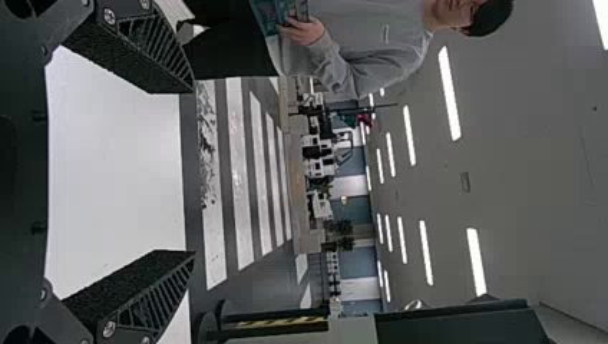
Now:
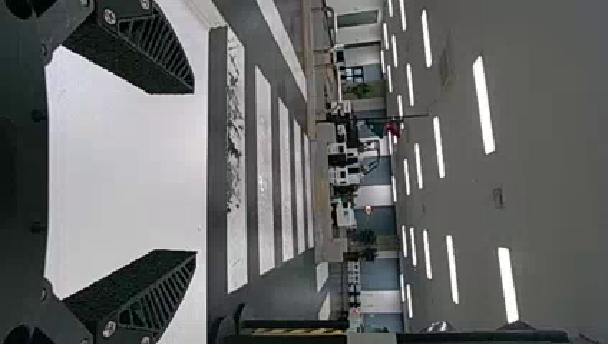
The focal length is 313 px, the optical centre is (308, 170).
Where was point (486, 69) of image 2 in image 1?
[451, 59]
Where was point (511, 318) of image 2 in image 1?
[479, 293]
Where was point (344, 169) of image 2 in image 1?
[319, 161]
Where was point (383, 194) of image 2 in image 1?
[358, 183]
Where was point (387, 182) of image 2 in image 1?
[362, 172]
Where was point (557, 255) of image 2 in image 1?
[519, 232]
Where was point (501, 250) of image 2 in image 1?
[469, 231]
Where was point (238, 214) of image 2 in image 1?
[214, 209]
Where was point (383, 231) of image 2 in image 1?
[359, 220]
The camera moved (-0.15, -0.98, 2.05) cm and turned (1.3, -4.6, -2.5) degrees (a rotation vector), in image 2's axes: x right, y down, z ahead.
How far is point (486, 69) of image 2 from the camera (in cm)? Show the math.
In image 1: (451, 59)
Lens distortion: small
Corrected for the turn = (451, 59) rotated by (-1.3, 4.6, 2.5) degrees = (486, 70)
Shift in y = 70 − 69 = 1 px, too small to triangulate
Estimated depth ≈ 388.4 cm
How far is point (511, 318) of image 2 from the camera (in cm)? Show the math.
In image 1: (479, 293)
Lens distortion: small
Corrected for the turn = (479, 293) rotated by (-1.3, 4.6, 2.5) degrees = (509, 316)
Shift in x = 509 − 511 = -2 px, too small to triangulate
Estimated depth ≈ 357.7 cm
